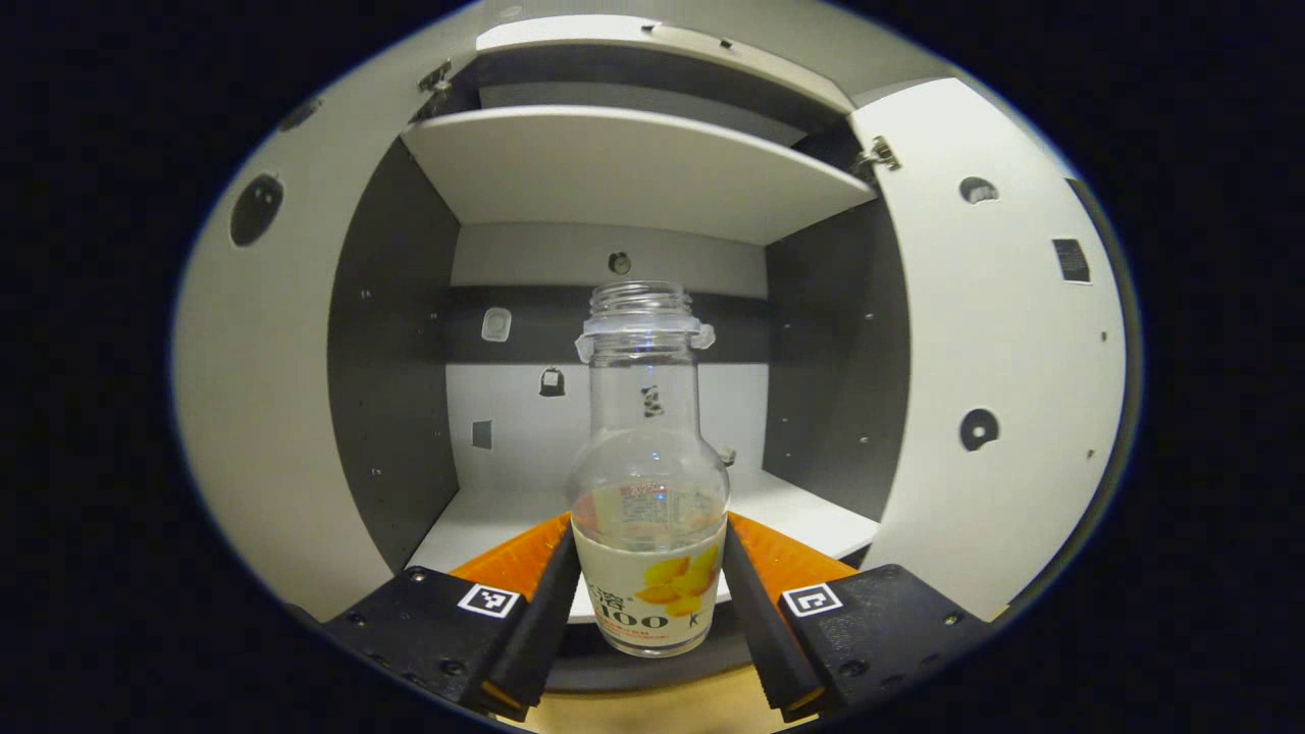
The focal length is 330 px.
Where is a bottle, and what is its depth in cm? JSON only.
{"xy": [649, 480], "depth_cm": 9.7}
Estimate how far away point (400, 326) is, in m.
0.234
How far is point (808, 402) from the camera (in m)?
0.412
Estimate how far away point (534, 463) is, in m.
0.406
